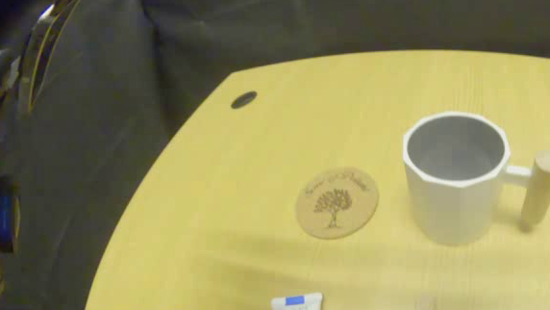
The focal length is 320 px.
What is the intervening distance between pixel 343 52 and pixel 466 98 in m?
0.395

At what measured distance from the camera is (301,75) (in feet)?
2.141

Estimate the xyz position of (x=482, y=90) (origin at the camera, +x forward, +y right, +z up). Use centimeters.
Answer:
(40.1, 30.5, 13.6)

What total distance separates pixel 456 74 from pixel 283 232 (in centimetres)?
40.8

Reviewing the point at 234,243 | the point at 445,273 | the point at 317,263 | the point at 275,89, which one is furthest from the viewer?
the point at 275,89

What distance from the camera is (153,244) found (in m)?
0.461

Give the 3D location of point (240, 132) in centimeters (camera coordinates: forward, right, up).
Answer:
(56.7, -6.4, 4.8)

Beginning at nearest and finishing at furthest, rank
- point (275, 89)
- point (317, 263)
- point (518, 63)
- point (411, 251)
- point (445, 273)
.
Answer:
1. point (445, 273)
2. point (411, 251)
3. point (317, 263)
4. point (518, 63)
5. point (275, 89)

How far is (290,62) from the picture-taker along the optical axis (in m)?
0.743

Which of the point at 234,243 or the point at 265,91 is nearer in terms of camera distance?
the point at 234,243

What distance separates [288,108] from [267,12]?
38.4 centimetres

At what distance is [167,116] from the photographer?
1.097 metres

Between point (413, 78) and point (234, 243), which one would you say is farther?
point (413, 78)

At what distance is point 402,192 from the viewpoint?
12.36 inches

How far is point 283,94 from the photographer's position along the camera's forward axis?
0.612 metres

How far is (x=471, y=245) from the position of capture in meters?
0.230

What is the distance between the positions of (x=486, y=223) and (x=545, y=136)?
0.651 ft

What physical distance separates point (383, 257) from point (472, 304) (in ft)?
0.330

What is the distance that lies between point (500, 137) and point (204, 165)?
0.459 meters

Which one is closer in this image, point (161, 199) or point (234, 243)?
point (234, 243)

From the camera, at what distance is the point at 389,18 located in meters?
0.598

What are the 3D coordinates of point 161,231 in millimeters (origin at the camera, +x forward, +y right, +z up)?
(472, -195, -121)

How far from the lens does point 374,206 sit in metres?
0.313
